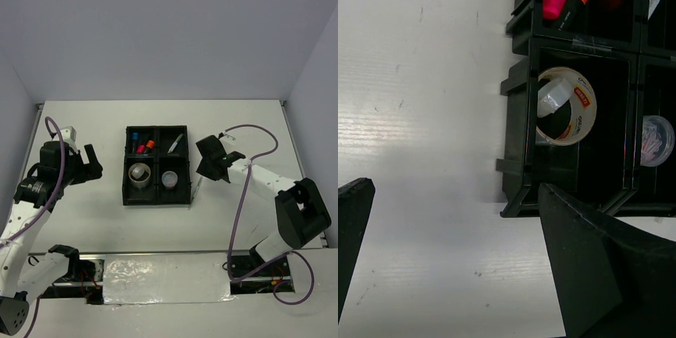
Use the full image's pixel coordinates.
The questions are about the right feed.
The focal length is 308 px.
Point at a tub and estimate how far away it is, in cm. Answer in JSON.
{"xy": [657, 140], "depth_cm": 35.3}
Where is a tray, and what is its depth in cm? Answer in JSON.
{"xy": [517, 159], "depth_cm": 30.6}
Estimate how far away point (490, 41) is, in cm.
35.7
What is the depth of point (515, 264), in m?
0.366
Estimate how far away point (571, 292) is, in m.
0.103
